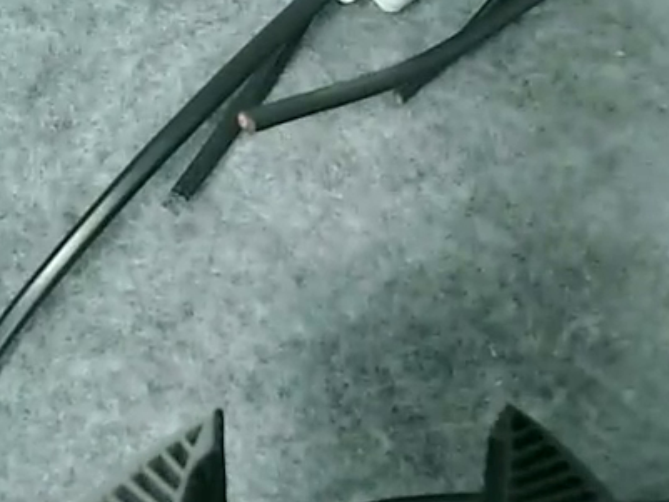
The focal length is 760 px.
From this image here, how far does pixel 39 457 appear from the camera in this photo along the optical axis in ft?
0.455

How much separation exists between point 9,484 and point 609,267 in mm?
118

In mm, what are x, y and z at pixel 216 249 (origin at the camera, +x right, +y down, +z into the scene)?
(-23, 0, 144)

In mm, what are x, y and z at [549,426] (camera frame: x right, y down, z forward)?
(38, 31, 137)

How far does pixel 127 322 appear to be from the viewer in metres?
0.142

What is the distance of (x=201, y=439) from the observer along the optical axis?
0.104 meters

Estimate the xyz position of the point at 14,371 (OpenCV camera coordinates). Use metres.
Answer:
(-0.061, 0.023, 0.141)

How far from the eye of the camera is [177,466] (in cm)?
9.9

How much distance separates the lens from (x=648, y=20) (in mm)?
147

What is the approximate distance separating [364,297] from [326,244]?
0.041ft

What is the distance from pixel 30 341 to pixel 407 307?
7.2 centimetres

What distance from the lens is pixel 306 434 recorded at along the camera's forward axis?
0.452ft

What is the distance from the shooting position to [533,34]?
14.7cm

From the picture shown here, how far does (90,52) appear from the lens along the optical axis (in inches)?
5.91

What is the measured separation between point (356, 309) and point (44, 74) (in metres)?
0.077

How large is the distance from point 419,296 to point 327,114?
0.039 m

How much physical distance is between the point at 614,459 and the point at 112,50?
0.121m

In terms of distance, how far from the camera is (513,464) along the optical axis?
0.107 meters
